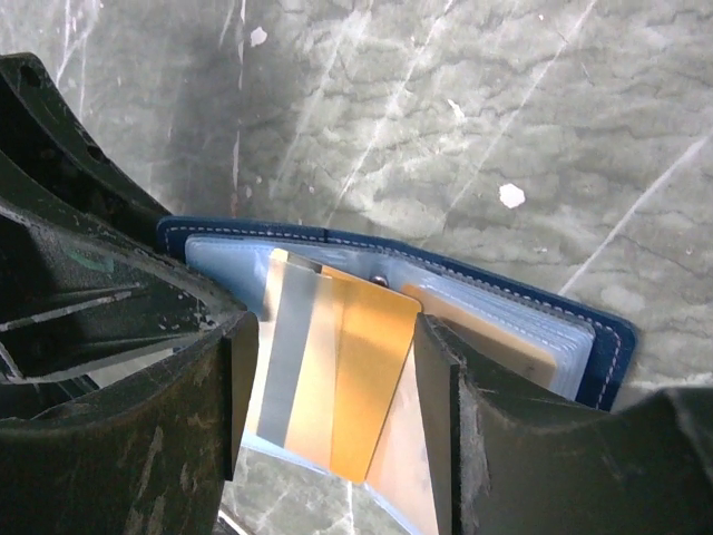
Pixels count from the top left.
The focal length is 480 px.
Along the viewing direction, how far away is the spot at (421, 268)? 155 mm
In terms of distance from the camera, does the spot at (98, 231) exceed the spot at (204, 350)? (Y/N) Y
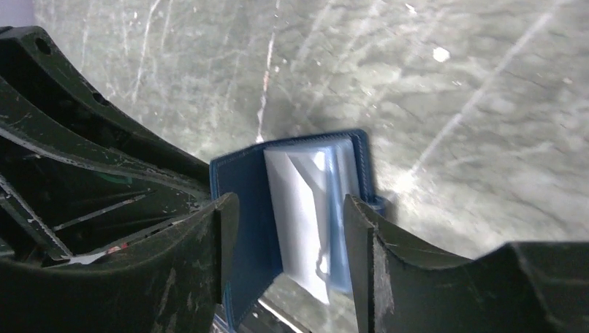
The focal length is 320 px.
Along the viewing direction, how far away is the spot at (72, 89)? 159 mm
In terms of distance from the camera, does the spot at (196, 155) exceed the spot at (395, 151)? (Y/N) Y
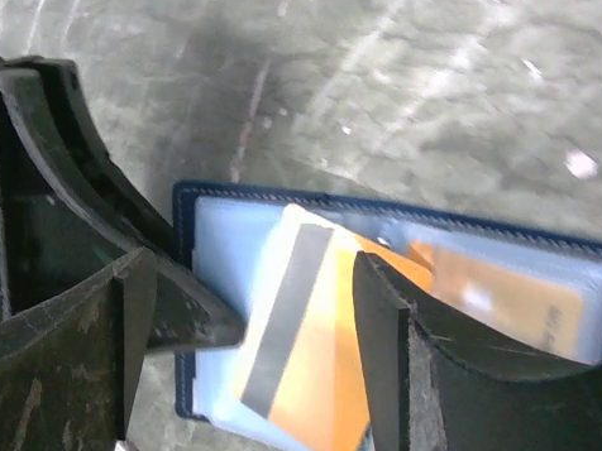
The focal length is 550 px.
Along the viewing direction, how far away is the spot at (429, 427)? 78 mm
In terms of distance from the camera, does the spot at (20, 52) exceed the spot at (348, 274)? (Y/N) Y
